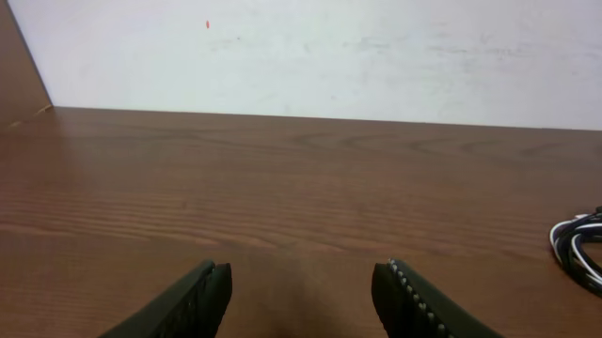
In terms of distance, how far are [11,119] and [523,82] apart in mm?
942

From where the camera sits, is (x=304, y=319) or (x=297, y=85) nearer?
(x=304, y=319)

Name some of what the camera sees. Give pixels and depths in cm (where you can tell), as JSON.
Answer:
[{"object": "wooden side panel", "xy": [19, 66], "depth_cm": 56.6}, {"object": "cables", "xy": [575, 249]}]

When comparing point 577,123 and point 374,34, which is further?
point 577,123

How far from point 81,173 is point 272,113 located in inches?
13.20

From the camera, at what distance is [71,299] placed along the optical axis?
0.870 feet

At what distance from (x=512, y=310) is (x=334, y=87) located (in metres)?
0.438

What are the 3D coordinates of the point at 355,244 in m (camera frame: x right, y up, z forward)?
(0.056, -0.081, 0.330)

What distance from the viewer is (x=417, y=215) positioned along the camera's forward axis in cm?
37.2

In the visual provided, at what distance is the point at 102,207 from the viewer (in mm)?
370

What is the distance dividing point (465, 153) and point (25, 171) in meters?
0.670

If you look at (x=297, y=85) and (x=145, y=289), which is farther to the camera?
(x=297, y=85)

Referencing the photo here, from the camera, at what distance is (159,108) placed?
626 millimetres

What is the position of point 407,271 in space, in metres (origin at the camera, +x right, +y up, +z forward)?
(0.028, -0.027, 0.081)

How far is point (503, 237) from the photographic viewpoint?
34.5cm

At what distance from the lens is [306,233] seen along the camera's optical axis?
1.123 feet

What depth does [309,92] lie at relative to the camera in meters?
0.588

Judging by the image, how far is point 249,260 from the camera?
0.308 meters
